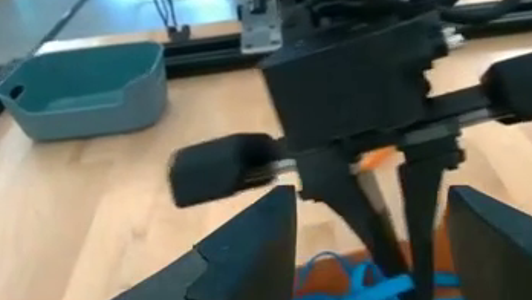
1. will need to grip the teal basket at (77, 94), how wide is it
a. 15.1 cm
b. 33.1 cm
a
